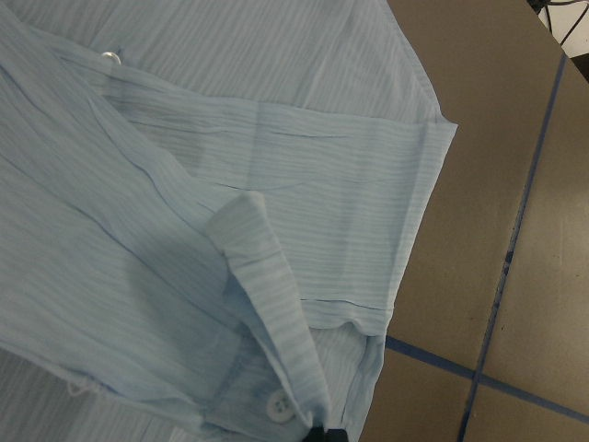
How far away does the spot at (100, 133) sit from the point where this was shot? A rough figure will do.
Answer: Its depth is about 9 in.
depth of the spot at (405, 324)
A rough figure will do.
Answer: Close to 15 in.
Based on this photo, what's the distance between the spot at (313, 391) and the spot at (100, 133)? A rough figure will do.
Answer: Around 7 in.
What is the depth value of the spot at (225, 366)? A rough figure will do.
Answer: Maybe 8 in.
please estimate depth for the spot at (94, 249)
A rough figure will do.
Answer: Maybe 9 in.
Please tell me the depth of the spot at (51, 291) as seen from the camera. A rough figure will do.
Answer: Looks like 9 in.
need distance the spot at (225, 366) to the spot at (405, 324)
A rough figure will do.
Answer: It comes to 8 in.
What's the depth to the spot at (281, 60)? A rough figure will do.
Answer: Approximately 12 in.
